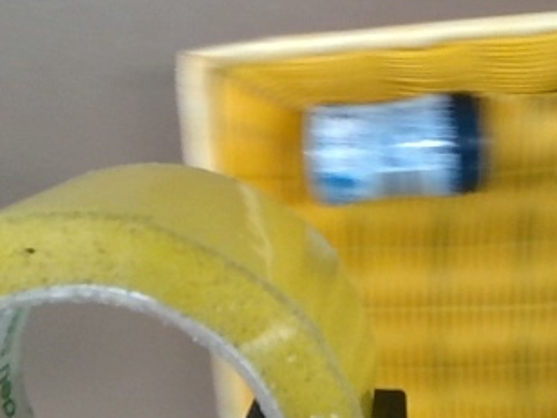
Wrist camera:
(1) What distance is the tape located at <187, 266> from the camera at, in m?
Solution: About 0.136 metres.
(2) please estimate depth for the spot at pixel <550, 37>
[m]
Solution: About 0.271 metres.
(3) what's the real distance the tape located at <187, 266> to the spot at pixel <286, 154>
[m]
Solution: About 0.216 metres.
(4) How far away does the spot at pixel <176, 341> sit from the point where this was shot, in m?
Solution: About 0.406 metres.
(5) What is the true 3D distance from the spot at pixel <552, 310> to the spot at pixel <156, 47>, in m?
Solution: About 0.247 metres.
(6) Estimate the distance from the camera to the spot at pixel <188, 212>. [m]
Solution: About 0.148 metres.
